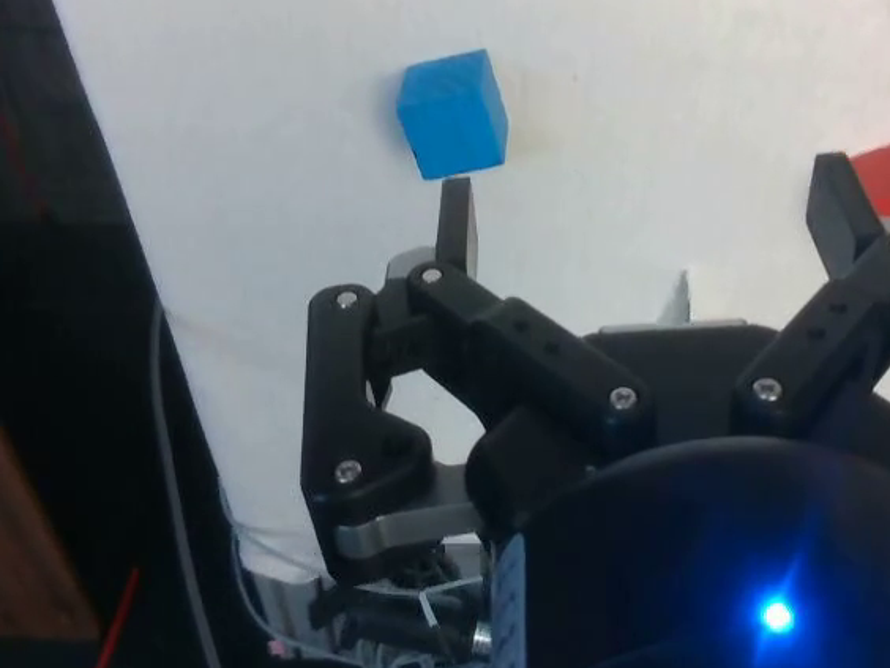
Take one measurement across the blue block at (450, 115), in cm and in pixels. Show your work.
Real size ≈ 6.0 cm
Endpoints: (404, 127), (502, 103)
Apparent size = sqrt((502 - 404)^2 + (127 - 103)^2) = 101 px
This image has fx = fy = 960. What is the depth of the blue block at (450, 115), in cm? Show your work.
Distance from the camera = focal length * real size / apparent size = 960 * 6.0 / 101 = 57.0 cm
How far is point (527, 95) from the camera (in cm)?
57.1
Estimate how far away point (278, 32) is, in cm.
55.4
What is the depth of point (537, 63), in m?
0.558
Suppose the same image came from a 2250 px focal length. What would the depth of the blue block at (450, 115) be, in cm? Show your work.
Distance from the camera = focal length * real size / apparent size = 2250 * 6.0 / 101 = 133.7 cm
